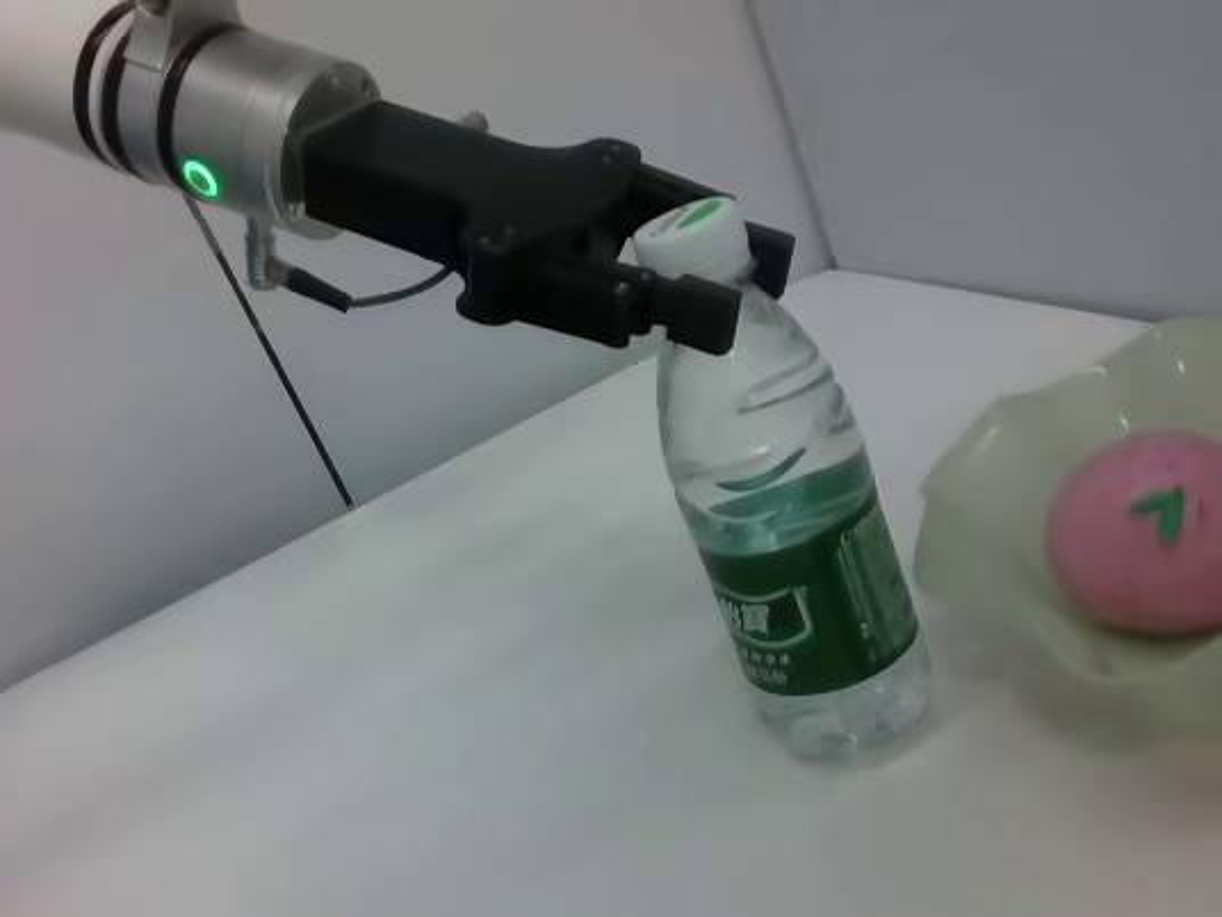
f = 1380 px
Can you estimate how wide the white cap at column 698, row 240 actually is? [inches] The white cap at column 698, row 240: about 1.2 in.
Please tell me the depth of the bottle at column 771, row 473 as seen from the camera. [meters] Maybe 0.402 m.
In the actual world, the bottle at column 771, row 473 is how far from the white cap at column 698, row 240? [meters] It's about 0.070 m.
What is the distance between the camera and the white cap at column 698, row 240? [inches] Around 15.1 in.
